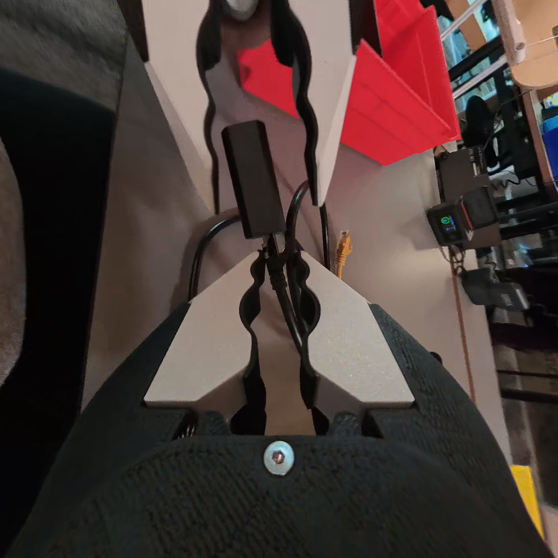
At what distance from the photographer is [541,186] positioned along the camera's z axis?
1.514m

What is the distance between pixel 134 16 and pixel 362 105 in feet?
0.797

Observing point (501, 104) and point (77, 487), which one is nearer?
point (77, 487)

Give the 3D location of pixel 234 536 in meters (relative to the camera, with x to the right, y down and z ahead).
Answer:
(-0.007, 0.040, 0.041)

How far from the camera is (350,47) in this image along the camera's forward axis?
0.108 m

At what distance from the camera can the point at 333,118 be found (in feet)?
0.383

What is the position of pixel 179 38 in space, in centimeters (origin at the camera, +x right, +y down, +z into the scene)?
(-3.8, -9.3, 10.1)

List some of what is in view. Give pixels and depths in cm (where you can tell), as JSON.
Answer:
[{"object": "black ethernet cord", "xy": [275, 261]}, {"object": "orange plug", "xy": [344, 248], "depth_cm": 28.6}]

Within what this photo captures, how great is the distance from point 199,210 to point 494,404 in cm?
69.4

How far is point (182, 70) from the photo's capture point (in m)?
0.105

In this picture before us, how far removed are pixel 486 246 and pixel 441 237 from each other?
0.176 meters

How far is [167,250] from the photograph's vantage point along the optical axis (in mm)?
188

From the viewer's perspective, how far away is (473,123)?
2.012m

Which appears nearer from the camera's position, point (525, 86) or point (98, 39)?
point (525, 86)

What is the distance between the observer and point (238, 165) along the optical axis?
0.119 m

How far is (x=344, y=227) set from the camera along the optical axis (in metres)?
0.326

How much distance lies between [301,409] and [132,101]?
28.3 centimetres
